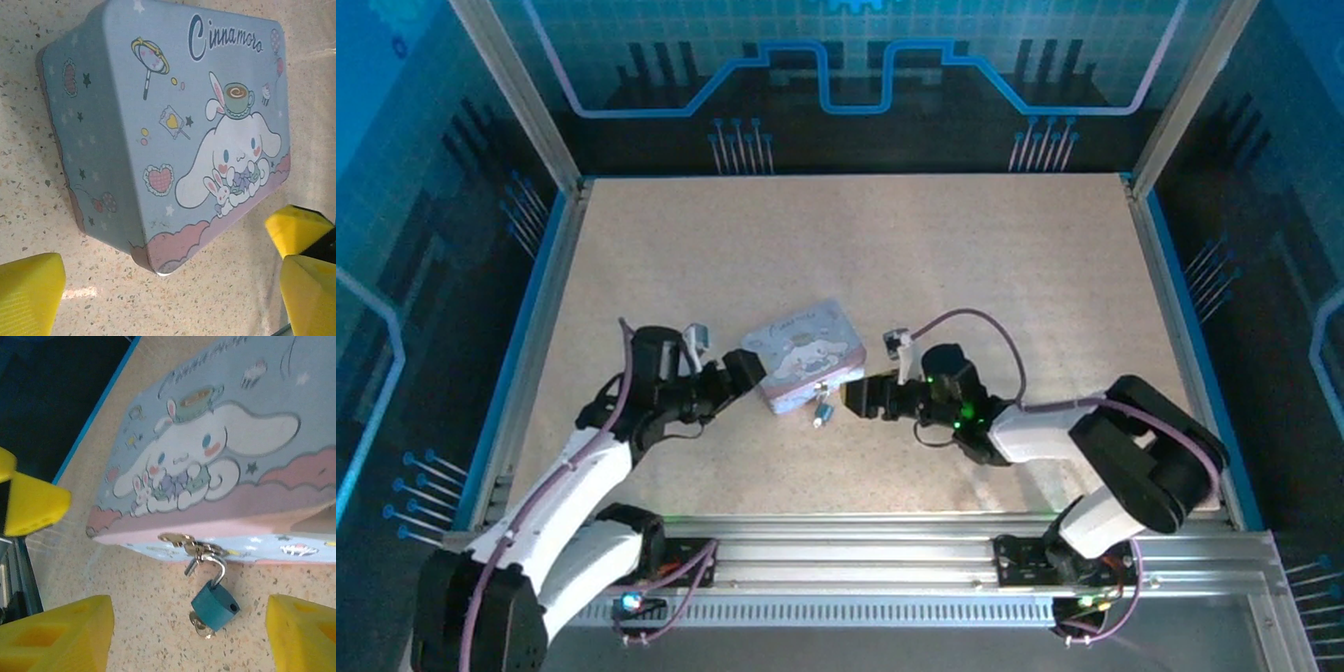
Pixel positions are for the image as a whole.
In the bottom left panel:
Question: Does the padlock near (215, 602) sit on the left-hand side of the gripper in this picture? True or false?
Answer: false

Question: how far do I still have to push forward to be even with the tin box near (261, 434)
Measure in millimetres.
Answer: 47 millimetres

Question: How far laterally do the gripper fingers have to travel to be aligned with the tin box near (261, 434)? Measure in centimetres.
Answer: 3.0 centimetres to the right

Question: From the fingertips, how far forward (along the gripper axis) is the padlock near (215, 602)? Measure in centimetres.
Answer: 4.9 centimetres

